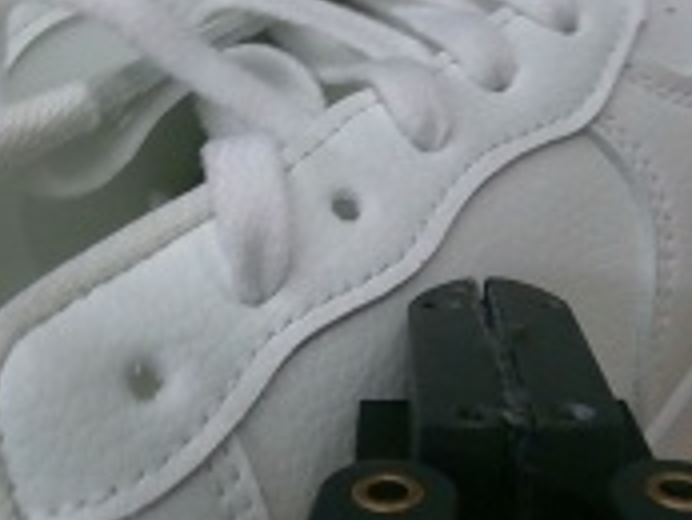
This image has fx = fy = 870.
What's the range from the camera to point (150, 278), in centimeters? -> 9.5
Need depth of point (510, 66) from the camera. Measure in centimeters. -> 12.2
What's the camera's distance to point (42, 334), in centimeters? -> 9.1
